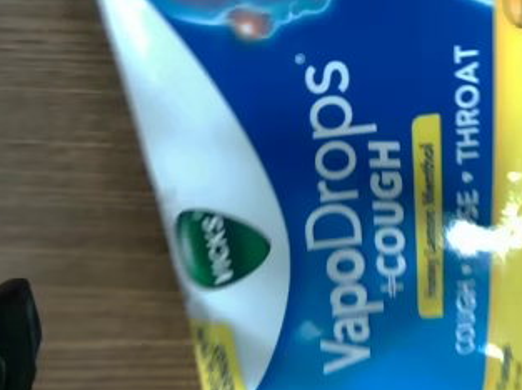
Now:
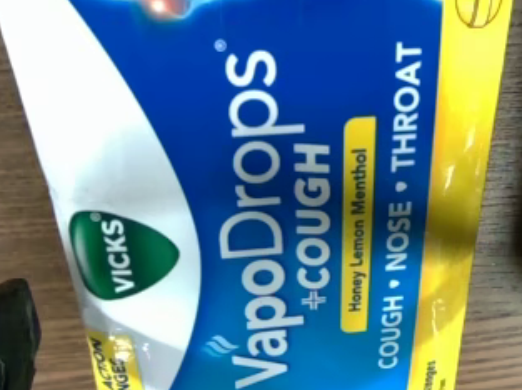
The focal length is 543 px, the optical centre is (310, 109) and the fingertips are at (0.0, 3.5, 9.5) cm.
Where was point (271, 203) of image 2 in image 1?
[350, 197]
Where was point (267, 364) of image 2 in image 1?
[352, 349]
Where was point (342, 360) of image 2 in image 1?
[422, 346]
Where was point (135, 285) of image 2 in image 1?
[233, 276]
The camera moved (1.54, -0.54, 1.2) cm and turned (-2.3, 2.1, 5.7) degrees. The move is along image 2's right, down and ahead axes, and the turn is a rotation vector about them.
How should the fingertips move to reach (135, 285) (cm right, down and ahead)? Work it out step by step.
In image 1: (233, 276)
Lens distortion: small
Without the rotation = (233, 276) rotated by (2.3, -2.1, -5.7) degrees = (229, 261)
Parallax in x = 229 - 135 = 94 px
Pixels from centre = 229 - 310 = -81 px
Depth = (focal length · move right - pixels from centre · move ahead) / parallax = (543 · 1.54 - (-81) · 1.2) / 94 = (836.22 - (-97.2)) / 94 = 933.42 / 94 = 9.9 cm
Right of the camera = (x - centre x) · depth / focal length = (135 - 310) · 9.9 / 543 = -3.2 cm
Down from the camera = (y - centre y) · depth / focal length = (285 - 109) · 9.9 / 543 = 3.2 cm
Offset = (right, down, depth) - fingertips = (-3.2, 3.2, 9.9) - (0.0, 3.5, 9.5) = (-3.2, -0.3, 0.4) cm
Between the fingers? maybe
